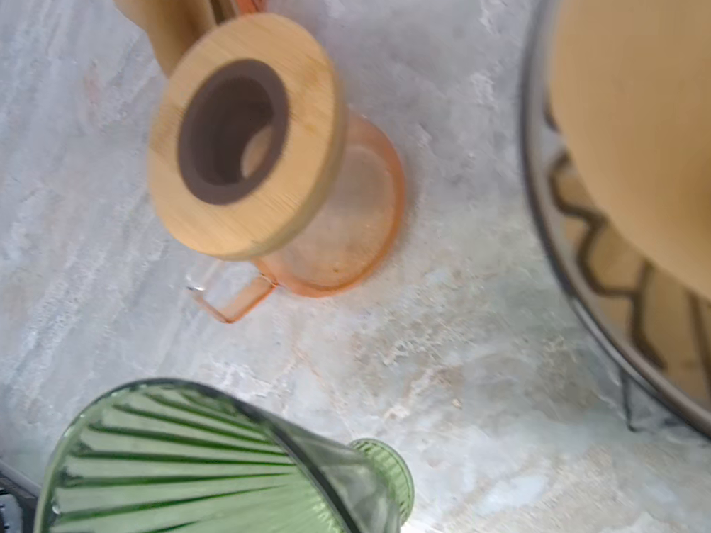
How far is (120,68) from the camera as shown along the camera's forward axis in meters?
0.440

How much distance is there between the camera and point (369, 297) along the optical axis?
282 millimetres

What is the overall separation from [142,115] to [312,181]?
0.280m

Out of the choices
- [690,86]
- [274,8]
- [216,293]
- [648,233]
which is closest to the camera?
[648,233]

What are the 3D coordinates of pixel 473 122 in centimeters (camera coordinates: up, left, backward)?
(7.5, -6.7, -27.3)

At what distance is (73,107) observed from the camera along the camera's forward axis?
46.2 centimetres

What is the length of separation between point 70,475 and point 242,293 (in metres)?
0.213

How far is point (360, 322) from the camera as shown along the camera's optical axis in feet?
0.921

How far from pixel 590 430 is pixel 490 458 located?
5.0cm

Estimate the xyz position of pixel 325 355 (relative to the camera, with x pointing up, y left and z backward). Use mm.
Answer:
(-52, 18, -288)

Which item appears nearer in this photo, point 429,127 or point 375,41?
point 429,127

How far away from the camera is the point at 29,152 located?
0.481 meters

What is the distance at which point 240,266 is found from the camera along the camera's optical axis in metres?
0.333

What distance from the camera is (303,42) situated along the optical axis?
0.208 metres

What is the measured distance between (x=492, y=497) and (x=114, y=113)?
40.6 cm

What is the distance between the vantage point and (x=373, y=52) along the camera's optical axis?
0.317 metres

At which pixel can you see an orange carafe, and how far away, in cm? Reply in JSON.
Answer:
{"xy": [249, 142], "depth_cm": 23.0}

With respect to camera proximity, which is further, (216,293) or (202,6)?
(216,293)
